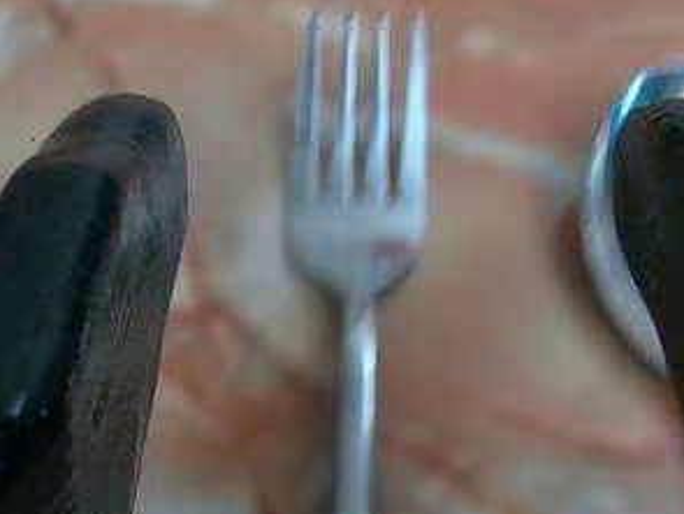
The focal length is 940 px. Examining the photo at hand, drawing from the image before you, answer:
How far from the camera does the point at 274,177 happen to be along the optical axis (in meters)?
0.163

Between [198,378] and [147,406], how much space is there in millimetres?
56

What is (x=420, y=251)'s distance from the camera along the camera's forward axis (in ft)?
0.511

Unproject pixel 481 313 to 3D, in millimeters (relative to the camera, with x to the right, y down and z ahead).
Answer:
(21, 9, 150)

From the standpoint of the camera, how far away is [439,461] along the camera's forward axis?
0.440 ft

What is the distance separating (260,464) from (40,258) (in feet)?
0.241

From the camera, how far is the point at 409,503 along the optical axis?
0.427ft

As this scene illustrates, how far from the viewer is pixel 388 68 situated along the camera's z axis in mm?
183

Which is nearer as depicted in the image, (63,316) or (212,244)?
(63,316)

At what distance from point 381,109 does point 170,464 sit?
7.8cm

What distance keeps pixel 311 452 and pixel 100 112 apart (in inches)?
2.37

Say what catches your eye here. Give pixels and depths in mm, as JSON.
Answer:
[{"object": "silver fork", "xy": [355, 230], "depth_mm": 155}]

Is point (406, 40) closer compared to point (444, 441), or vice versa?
point (444, 441)

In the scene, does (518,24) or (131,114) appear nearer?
(131,114)

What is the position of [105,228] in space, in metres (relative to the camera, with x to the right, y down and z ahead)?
(-0.017, -0.002, 0.068)

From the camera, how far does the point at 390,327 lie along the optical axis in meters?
0.147

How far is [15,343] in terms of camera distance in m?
0.059

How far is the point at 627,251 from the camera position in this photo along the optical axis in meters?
0.108
